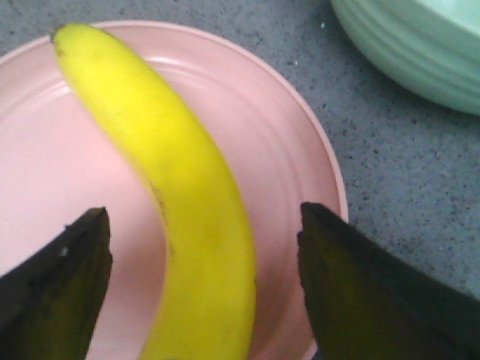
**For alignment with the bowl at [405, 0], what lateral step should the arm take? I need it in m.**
0.077 m right

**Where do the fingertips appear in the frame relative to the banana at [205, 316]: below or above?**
Above

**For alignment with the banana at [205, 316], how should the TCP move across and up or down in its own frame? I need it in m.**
0.002 m right, 0.040 m down

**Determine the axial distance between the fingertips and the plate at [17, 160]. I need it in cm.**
Around 10.4 cm

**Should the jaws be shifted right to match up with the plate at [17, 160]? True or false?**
False

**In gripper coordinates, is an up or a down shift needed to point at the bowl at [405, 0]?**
Up

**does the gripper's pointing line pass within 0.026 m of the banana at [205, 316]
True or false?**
False

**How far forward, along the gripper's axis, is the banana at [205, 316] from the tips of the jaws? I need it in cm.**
Around 2.1 cm

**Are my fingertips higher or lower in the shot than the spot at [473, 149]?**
Lower

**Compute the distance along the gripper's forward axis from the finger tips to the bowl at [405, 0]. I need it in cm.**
Around 6.9 cm

